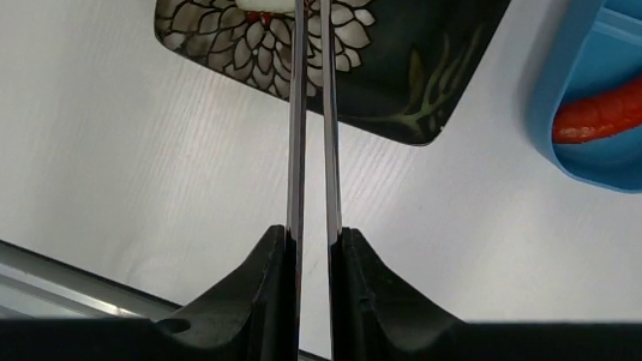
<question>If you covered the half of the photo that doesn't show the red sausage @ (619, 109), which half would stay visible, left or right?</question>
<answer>right</answer>
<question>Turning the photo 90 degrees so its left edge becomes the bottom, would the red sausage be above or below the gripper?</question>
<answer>above</answer>
